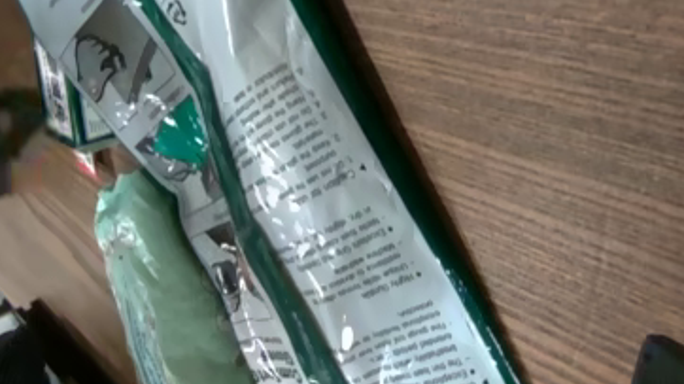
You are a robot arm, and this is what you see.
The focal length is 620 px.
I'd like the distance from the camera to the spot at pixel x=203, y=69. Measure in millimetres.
187 mm
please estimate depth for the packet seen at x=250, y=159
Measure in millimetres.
188 mm
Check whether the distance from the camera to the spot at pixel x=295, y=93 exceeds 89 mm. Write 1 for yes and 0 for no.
1
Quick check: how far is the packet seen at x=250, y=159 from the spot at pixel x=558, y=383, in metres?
0.106 m
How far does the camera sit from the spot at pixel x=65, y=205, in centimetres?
40.4 cm
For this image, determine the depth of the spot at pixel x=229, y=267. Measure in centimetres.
24.2 cm
